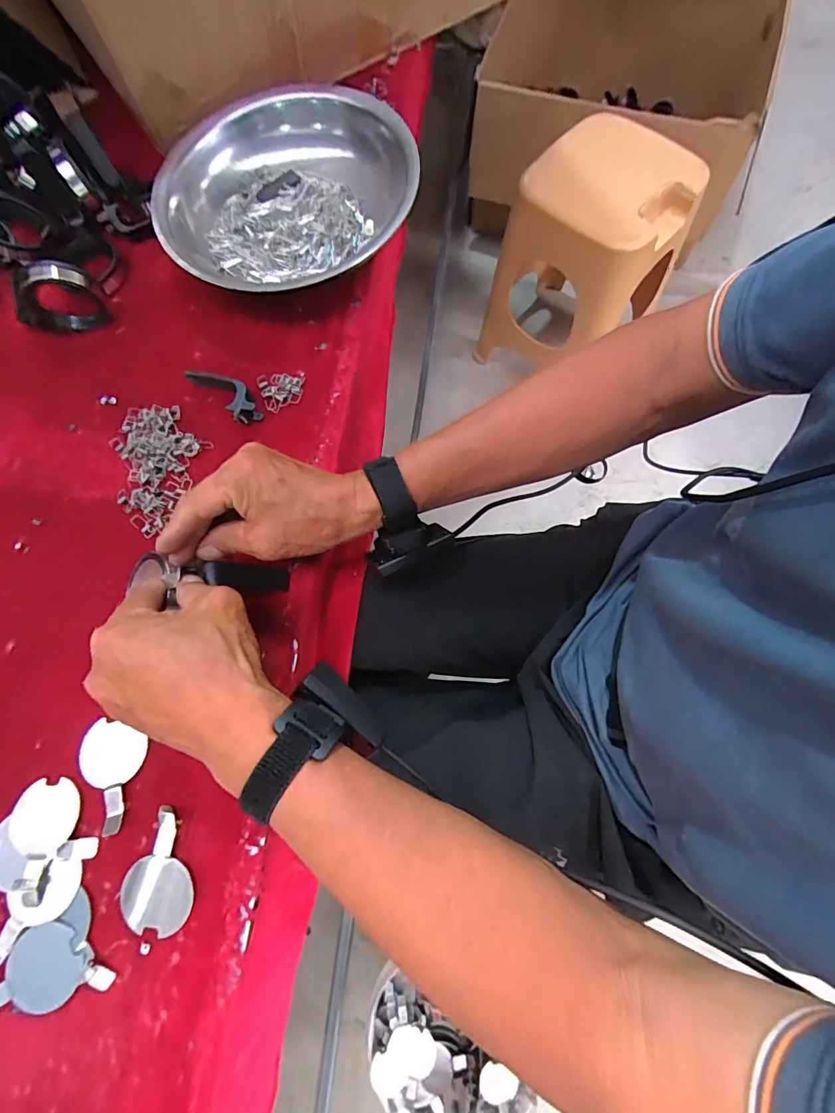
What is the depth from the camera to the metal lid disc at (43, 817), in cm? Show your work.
Edge pixels: (43, 779), (43, 855)
Physical span across the line of sight ≈ 5.9 cm
Span in the image = 855 − 779 = 76 px
Focal length ≈ 450 px
Depth = focal length × physical span / span in the image = 450 × 5.9 / 76 = 34.9 cm
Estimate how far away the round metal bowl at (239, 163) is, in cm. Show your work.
Edge pixels: (151, 190), (417, 190)
Physical span across the line of sight ≈ 26.9 cm
Span in the image = 417 − 151 = 266 px
Depth = focal length × physical span / span in the image = 450 × 26.9 / 266 = 45.5 cm
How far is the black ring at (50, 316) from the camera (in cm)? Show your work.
Edge pixels: (15, 307), (108, 307)
Physical span across the line of sight ≈ 9.1 cm
Span in the image = 108 − 15 = 93 px
Depth = focal length × physical span / span in the image = 450 × 9.1 / 93 = 44.0 cm
